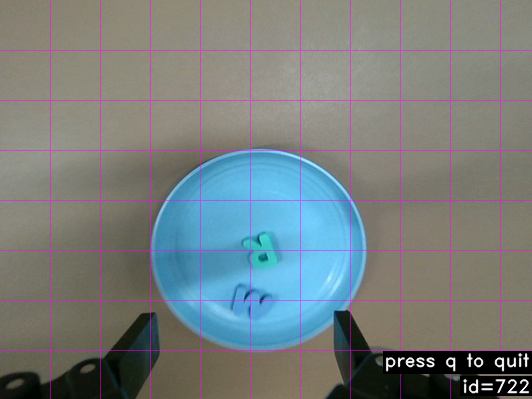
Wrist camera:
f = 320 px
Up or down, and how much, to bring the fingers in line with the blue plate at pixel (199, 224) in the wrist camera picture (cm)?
up 2.0 cm
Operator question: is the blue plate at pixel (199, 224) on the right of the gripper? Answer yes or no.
no
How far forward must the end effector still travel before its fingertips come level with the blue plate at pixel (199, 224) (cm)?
14.8 cm
